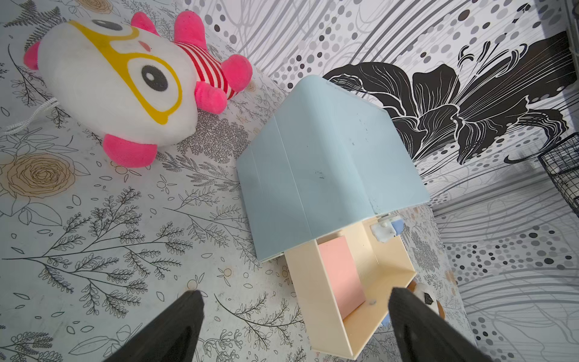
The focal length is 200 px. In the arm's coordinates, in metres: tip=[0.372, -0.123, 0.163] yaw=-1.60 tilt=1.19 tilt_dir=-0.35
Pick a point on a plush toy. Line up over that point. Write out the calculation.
Plush toy: pixel (131, 82)
Spot straight below the gripper: (193, 315)
Error right in the image ≈ -0.113 m
Error up in the image ≈ 0.151 m
Image right, in the arm's axes = (cos(yaw), sin(yaw)) = (cos(-1.60), sin(-1.60)) = (-0.029, -1.000)
Image up, in the arm's axes = (-sin(yaw), cos(yaw)) = (1.000, -0.029)
Move = error right × image right + error up × image up = -0.113 × (-0.029, -1.000) + 0.151 × (1.000, -0.029) = (0.154, 0.109) m
New position = tip + move = (0.372, -0.123) + (0.154, 0.109) = (0.526, -0.014) m
Length of the move = √(0.154² + 0.109²) = 0.189 m
Lined up already (within 0.02 m)? 0.189 ≥ 0.02, so no
